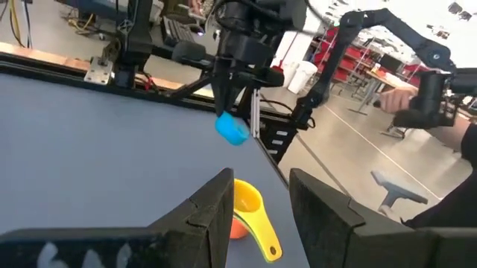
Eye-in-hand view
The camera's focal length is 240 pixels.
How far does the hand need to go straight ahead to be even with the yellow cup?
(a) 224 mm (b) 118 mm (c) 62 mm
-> a
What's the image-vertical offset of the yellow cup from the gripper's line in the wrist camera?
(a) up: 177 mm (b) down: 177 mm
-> b
